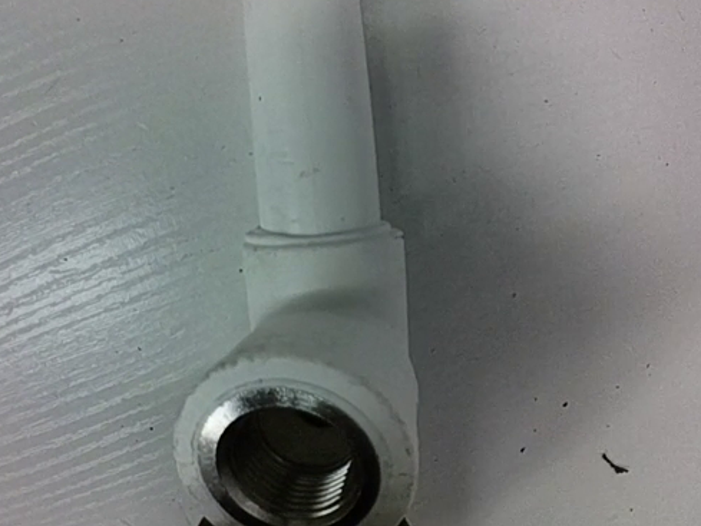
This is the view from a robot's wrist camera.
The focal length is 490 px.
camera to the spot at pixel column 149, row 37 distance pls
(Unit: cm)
about 10.5 centimeters
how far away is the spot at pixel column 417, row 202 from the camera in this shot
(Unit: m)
about 0.127 meters
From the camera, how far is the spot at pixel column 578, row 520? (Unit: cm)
about 16.1 centimeters
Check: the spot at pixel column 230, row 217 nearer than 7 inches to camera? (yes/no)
yes
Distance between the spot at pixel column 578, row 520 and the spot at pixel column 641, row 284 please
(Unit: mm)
about 93 millimeters
